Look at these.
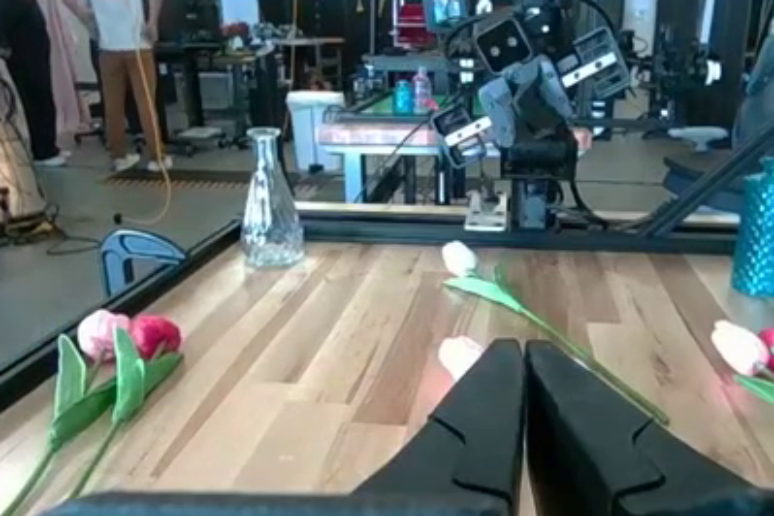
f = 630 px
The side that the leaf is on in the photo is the left.
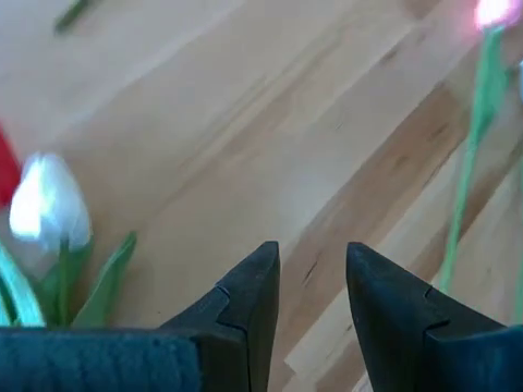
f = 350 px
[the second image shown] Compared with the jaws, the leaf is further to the left in the image.
